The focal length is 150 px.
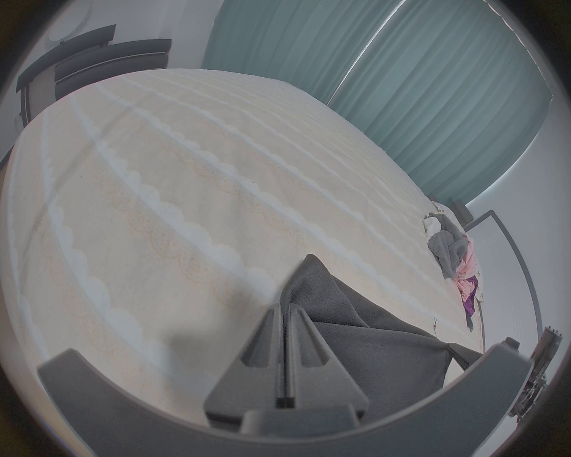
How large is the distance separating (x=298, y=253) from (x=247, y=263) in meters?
0.05

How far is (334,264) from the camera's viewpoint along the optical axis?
0.15 meters

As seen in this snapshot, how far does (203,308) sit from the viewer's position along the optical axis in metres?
0.08

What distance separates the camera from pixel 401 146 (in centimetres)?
105.8

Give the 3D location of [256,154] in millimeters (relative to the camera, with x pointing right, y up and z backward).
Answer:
(-37, 96, -184)

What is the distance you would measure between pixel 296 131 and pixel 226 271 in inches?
12.12

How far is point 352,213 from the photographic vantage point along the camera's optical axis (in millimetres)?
210

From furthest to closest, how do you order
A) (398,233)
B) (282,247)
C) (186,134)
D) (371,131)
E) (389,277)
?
(371,131), (398,233), (389,277), (186,134), (282,247)

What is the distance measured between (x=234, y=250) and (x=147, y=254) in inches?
2.41

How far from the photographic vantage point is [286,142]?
24.0cm

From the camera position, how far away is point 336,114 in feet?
2.63

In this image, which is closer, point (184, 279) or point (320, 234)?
point (184, 279)

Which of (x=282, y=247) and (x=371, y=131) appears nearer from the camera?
(x=282, y=247)

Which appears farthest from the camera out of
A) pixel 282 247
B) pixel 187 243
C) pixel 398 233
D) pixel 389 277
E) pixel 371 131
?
pixel 371 131

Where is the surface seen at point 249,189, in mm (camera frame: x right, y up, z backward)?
(-35, 39, -148)

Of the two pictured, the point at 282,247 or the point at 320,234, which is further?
the point at 320,234

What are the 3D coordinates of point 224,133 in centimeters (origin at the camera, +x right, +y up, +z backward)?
(-8.3, 13.1, -18.2)

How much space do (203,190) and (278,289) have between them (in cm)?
10.5

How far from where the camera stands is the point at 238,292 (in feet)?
0.32

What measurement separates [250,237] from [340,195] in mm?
160

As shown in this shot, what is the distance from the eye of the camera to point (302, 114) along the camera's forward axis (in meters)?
0.41

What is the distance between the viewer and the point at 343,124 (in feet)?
2.17

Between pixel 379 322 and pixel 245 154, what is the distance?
9.55 inches
